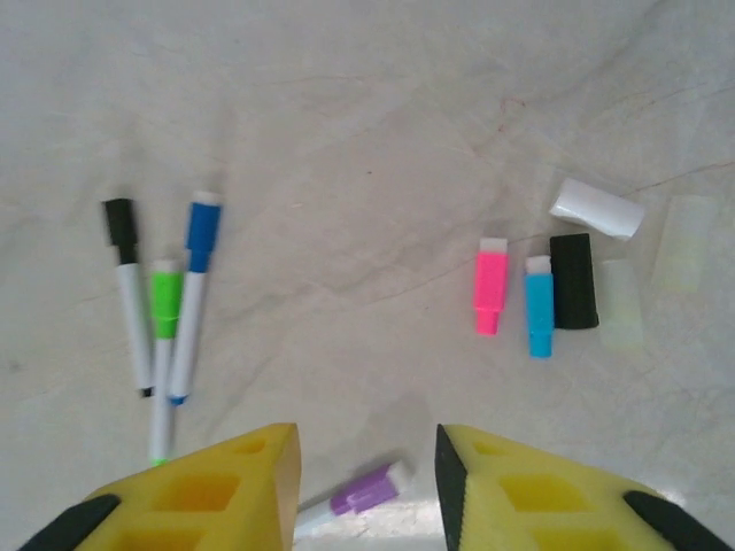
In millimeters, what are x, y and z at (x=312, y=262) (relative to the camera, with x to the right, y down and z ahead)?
(-24, -7, 219)

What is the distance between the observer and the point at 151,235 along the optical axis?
0.243 m

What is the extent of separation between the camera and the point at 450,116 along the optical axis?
197 millimetres

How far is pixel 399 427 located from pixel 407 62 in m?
0.168

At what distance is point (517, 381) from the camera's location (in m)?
0.198

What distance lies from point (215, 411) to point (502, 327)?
0.155 meters

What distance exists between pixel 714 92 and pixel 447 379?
15.5cm

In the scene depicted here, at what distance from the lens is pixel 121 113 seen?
0.242m

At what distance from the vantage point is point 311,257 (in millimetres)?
219

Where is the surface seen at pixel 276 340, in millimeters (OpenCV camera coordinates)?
(-43, 32, 228)

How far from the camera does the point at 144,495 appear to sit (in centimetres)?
6.3

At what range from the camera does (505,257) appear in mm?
187

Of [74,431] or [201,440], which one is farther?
[74,431]

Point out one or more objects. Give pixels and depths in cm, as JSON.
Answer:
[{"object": "white cap", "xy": [596, 207], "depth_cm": 17.2}, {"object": "purple-capped pen", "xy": [362, 495], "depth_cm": 21.2}, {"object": "green-capped pen", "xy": [164, 346], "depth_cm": 23.7}, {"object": "black-capped pen", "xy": [124, 288], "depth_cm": 24.1}, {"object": "light blue cap", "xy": [539, 303], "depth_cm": 18.1}, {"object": "black cap", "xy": [573, 279], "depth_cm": 17.8}]

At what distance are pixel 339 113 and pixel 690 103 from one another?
5.62 inches

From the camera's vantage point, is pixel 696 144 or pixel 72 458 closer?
pixel 696 144

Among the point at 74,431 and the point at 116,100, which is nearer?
the point at 116,100

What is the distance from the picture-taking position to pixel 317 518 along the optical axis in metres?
0.229
